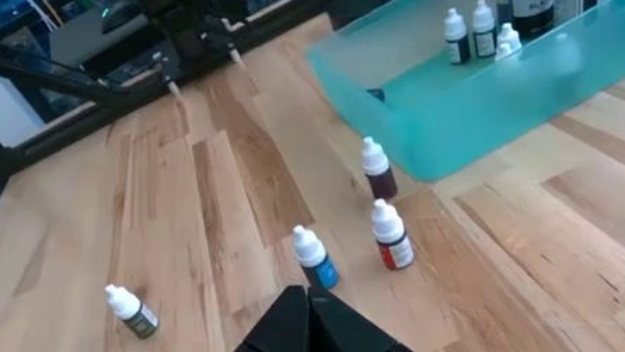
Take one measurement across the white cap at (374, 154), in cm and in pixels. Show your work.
Physical size ≈ 2.4 cm
Opposite edges: (373, 140), (377, 175)
Size in the image = √((377 - 373)² + (175 - 140)²) = 35 px
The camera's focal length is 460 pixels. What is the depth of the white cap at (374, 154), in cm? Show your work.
Depth = focal length · physical size / size in the image = 460 · 2.4 / 35 = 31.5 cm
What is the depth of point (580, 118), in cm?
30.8
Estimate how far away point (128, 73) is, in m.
0.937
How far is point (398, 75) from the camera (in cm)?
45.5
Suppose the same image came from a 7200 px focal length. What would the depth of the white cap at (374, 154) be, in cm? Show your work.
Depth = focal length · physical size / size in the image = 7200 · 2.4 / 35 = 493.7 cm
